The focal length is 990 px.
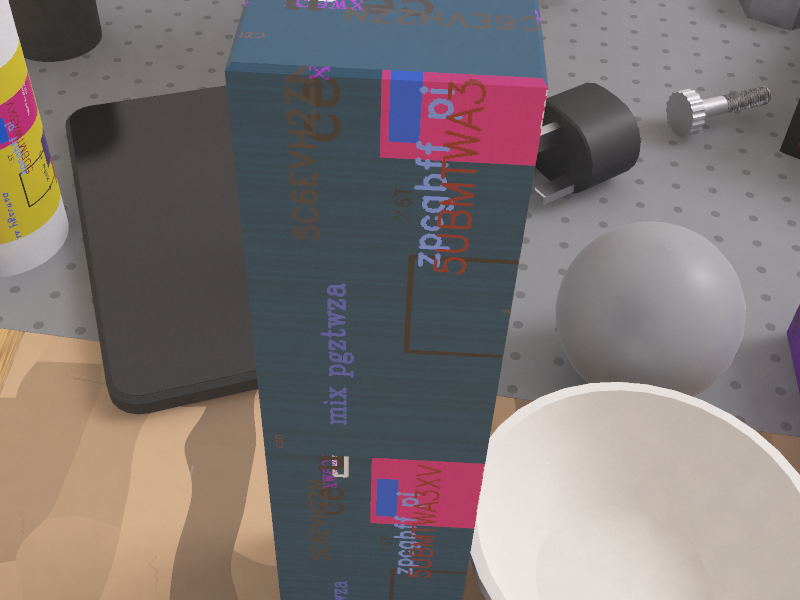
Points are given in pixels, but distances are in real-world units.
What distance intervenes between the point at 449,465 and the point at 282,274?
53 millimetres

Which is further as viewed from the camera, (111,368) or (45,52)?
(45,52)

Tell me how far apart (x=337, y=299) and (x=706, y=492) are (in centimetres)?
17.2

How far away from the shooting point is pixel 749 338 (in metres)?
0.340

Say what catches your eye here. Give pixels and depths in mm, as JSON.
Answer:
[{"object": "ball", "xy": [651, 309], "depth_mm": 279}, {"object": "phone", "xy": [164, 248], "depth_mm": 349}]

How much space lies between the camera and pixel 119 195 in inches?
14.47

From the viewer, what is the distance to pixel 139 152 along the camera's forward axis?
38.6 cm

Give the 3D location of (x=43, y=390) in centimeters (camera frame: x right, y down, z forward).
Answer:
(-11.3, 2.9, 31.4)

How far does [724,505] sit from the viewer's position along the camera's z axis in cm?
27.7

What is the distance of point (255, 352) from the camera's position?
0.516 feet

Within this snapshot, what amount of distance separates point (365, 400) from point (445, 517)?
38 mm

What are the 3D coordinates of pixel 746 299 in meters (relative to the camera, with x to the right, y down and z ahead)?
(0.123, 0.000, 0.353)

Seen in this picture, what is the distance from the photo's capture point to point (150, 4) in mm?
479

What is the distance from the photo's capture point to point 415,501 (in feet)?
0.610

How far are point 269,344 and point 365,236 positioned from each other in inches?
1.11

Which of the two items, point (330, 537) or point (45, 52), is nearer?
point (330, 537)

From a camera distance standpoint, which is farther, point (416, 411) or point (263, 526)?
point (263, 526)

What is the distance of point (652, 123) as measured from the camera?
0.426m
